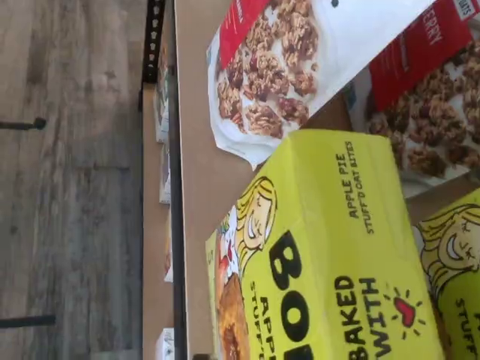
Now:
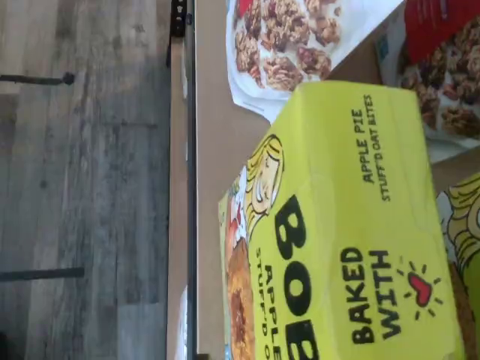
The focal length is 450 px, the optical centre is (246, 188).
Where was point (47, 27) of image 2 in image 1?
[18, 73]
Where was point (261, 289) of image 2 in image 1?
[257, 320]
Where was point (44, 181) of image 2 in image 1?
[14, 227]
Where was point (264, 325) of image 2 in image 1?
[261, 355]
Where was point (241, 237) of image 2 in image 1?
[233, 272]
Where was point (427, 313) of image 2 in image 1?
[412, 332]
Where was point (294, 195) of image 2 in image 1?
[288, 230]
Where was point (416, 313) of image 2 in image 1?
[403, 333]
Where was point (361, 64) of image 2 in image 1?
[331, 110]
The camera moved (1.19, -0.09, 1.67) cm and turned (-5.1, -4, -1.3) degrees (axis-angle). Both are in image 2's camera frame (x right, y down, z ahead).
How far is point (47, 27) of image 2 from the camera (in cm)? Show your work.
Match in image 1: (18, 73)
Lens distortion: small
With the camera's turn undone = (18, 73) rotated by (5.1, 4, 1.3) degrees = (54, 29)
Disparity in x = 54 - 47 = 7 px, too small to triangulate
Depth ≈ 114.5 cm
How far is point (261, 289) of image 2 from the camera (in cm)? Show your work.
Match in image 1: (257, 320)
Lens distortion: small
With the camera's turn undone = (257, 320) rotated by (5.1, 4, 1.3) degrees = (285, 278)
Disparity in x = 285 - 261 = 24 px
Pixels from centre = 285 - 246 = 39 px
Depth = (focal length · move right - pixels from centre · move ahead) / disparity = (450 · 1.19 - 39 · 1.67) / 24 = (535.5 - 65.13) / 24 = 470.37 / 24 = 19.6 cm
